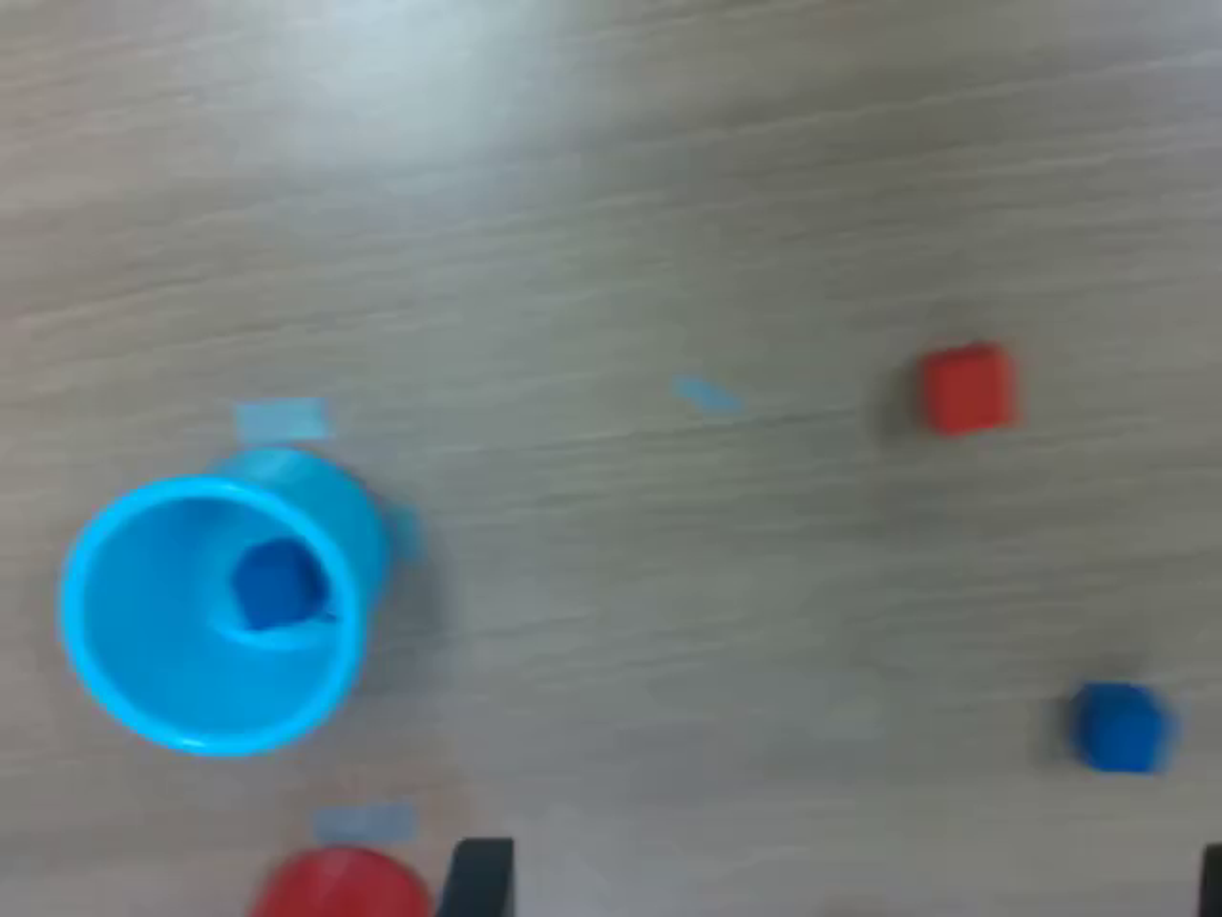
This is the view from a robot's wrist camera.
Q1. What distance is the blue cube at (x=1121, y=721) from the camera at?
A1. 0.435 m.

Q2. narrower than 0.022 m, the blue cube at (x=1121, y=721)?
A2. Nope.

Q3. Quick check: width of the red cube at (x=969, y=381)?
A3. 0.030 m.

